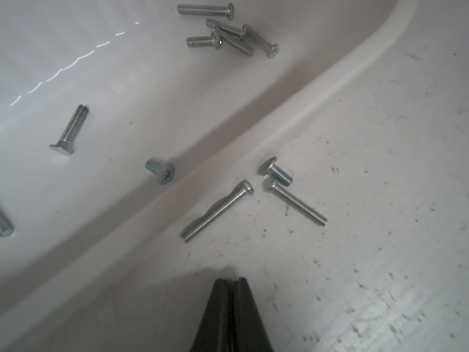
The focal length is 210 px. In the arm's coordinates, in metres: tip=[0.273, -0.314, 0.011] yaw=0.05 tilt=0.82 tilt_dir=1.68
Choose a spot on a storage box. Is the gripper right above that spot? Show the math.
Storage box: at (100, 70)
Spot straight below the gripper: (232, 284)
Error right in the picture ≈ -0.093 m
Error up in the picture ≈ 0.127 m
Picture right, in the arm's axes = (cos(yaw), sin(yaw)) = (cos(0.05), sin(0.05)) = (0.999, 0.050)
Picture up, in the arm's axes = (-sin(yaw), cos(yaw)) = (-0.050, 0.999)
Move = error right × picture right + error up × picture up = -0.093 × (0.999, 0.050) + 0.127 × (-0.050, 0.999) = (-0.099, 0.122) m
Target = tip + move = (0.273, -0.314) + (-0.099, 0.122) = (0.174, -0.192) m
Distance to move = √((-0.099)² + 0.122²) = 0.157 m
Lined up (within 0.02 m)? 0.157 ≥ 0.02, so no
